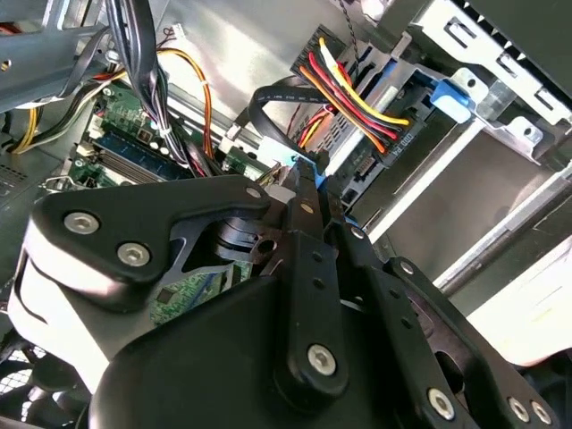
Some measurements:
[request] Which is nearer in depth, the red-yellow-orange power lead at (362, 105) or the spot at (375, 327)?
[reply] The spot at (375, 327), by the look of it.
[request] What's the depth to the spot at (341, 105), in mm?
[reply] 153 millimeters, roughly.
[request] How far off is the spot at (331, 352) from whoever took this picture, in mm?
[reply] I'd estimate 66 millimeters.
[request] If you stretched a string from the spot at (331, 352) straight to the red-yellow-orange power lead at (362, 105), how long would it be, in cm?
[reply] Around 11.3 centimeters, point to point.
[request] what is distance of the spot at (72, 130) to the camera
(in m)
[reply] The depth is 0.302 meters.
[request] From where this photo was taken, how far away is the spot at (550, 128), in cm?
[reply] It's about 14.9 centimeters away.
